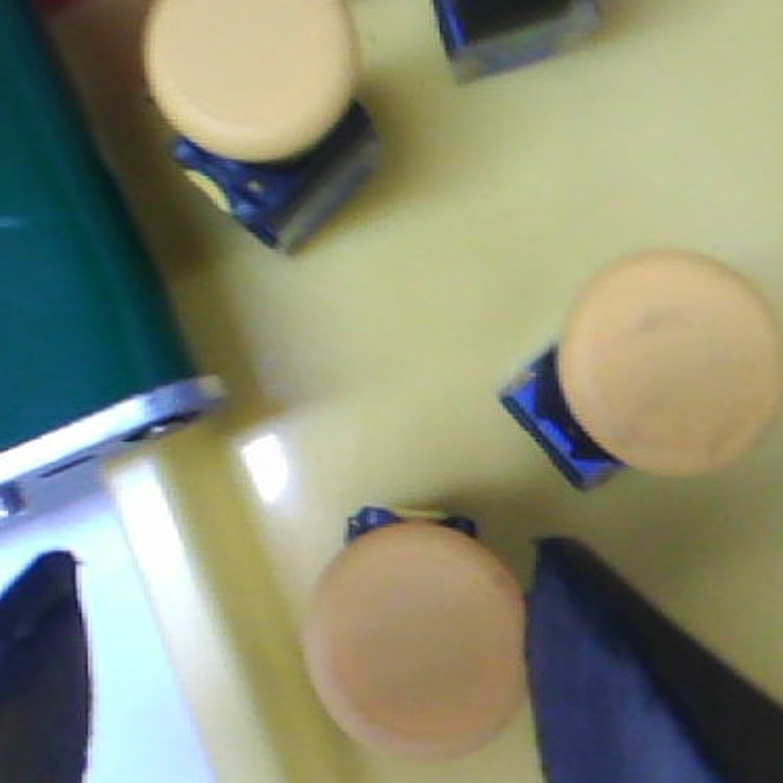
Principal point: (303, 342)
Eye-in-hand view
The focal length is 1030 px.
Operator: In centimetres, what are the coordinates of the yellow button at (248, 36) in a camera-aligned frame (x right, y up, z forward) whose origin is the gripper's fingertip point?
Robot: [-1.3, 8.6, 6.7]
